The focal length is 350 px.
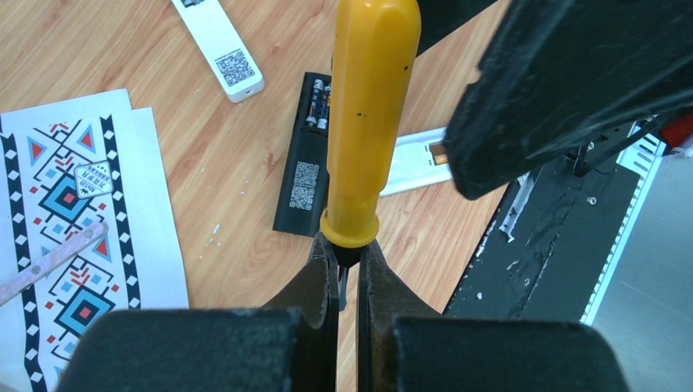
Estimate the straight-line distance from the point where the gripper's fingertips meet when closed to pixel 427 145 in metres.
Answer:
0.195

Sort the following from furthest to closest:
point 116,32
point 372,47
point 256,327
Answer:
point 116,32, point 372,47, point 256,327

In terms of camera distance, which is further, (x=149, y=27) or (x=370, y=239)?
(x=149, y=27)

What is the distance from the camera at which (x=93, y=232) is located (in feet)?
0.939

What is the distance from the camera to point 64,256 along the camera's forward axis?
28.1cm

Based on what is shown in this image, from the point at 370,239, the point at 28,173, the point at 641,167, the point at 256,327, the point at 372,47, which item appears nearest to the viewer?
the point at 256,327

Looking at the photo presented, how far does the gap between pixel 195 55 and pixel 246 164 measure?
114mm

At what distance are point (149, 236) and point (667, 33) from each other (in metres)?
0.333

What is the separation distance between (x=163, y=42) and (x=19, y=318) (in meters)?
0.260

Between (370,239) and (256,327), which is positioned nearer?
(256,327)

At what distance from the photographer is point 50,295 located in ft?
0.927

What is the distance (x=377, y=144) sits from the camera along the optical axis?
83 millimetres

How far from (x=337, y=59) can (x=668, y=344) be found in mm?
436

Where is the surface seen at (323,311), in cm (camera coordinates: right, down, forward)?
(-0.6, 2.3, 7.3)

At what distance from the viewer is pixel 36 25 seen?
31.2cm

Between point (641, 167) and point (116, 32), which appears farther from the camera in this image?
point (641, 167)

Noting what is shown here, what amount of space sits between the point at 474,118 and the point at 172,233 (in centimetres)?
30.3

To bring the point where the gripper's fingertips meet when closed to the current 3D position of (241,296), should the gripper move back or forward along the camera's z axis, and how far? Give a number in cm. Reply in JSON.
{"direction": "forward", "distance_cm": 15.2}

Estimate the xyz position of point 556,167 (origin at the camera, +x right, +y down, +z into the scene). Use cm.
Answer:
(20.2, -3.2, 35.0)

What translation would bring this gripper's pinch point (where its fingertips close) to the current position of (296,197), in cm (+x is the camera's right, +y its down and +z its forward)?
(-4.7, -1.9, 15.3)

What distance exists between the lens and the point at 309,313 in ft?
0.236

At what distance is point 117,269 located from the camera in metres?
0.291

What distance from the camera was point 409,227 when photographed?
1.072 feet

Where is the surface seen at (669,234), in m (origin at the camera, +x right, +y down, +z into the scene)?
(0.319, 0.036, 0.352)

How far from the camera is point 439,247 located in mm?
327

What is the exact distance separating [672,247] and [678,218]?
3.2 centimetres

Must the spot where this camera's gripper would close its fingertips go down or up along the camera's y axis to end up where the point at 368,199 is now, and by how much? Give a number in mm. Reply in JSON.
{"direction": "up", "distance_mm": 17}
